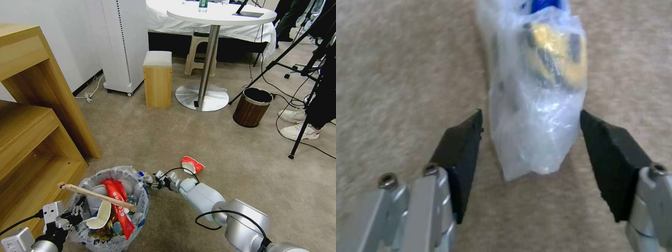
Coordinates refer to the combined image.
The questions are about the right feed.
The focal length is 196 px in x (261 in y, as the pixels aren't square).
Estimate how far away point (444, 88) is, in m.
0.171
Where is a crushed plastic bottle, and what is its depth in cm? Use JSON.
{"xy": [538, 101], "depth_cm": 12.0}
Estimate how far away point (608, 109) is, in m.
0.155
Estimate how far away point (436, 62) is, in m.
0.182
